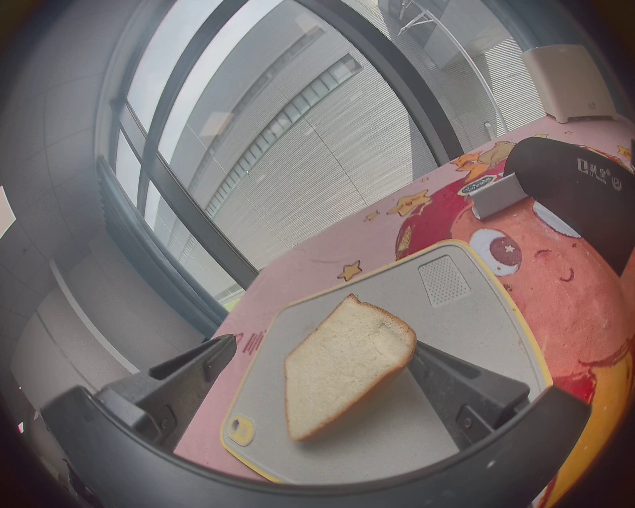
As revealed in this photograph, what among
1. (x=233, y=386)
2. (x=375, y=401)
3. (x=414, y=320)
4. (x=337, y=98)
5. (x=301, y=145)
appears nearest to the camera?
(x=375, y=401)

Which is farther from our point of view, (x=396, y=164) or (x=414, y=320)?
(x=396, y=164)

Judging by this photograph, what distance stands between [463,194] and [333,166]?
0.616 meters

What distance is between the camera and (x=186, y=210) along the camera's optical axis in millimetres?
1002

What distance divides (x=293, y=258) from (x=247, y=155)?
26.55 inches

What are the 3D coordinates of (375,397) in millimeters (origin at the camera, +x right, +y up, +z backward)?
(33, -81, -77)

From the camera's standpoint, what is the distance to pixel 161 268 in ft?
4.068

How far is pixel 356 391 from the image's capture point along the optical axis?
77mm

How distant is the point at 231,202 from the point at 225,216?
0.412 ft

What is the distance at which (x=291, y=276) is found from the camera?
35.4 cm

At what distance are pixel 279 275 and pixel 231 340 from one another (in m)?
0.326

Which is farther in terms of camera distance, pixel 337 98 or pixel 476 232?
pixel 337 98

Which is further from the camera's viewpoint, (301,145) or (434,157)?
(301,145)

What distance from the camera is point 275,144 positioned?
0.707m

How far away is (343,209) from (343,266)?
60.7cm

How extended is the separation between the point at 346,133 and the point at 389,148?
7.20 inches

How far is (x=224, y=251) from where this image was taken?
1124mm

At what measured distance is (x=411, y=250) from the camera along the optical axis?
17.9cm

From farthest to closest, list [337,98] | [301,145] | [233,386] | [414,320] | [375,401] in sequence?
[301,145]
[337,98]
[233,386]
[414,320]
[375,401]

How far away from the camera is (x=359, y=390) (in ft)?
0.251

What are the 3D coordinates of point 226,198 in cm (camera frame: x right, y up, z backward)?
(-56.1, 34.5, -96.4)

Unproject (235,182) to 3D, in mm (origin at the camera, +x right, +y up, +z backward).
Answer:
(-469, 409, -885)

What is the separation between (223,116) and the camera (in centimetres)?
67.0
